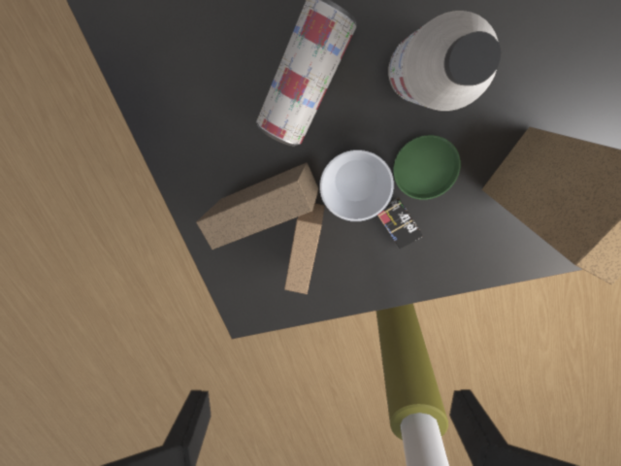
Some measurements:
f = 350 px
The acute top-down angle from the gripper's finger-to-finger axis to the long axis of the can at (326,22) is 64 degrees.
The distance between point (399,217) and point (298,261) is 5.3 inches.
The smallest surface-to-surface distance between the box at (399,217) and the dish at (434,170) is 0.4 inches.
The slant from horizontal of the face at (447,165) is 0 degrees.
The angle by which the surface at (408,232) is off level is 0 degrees.
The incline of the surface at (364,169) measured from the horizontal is 1 degree.
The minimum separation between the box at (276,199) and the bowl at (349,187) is 0.2 inches.
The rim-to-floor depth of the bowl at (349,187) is 1.0 inches.
